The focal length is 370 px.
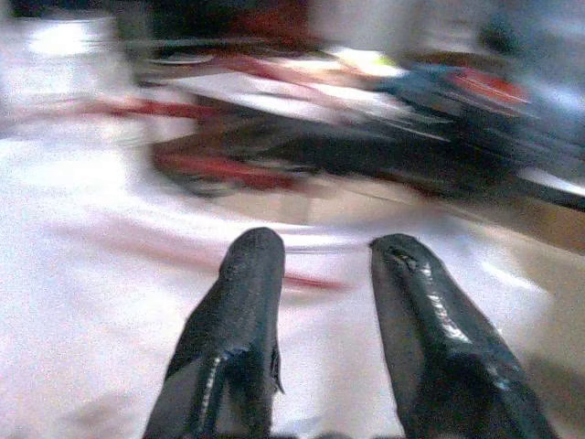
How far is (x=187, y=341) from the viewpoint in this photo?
0.205 ft

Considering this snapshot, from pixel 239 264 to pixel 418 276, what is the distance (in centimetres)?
3.6

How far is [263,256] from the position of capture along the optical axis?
0.08m

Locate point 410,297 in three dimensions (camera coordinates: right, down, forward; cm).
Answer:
(2.2, 1.5, 7.0)

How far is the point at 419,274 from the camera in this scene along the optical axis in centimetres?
7.2

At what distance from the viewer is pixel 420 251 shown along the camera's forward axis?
7.9 centimetres

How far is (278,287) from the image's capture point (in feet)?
0.26

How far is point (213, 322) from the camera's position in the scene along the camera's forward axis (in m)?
0.06

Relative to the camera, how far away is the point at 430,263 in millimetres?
75

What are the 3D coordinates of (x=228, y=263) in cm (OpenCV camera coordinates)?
(-1.4, 0.9, 7.9)

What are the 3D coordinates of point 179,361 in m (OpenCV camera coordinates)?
(-0.019, 0.023, 0.061)

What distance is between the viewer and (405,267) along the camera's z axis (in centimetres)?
7.6

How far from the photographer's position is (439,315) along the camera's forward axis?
64mm
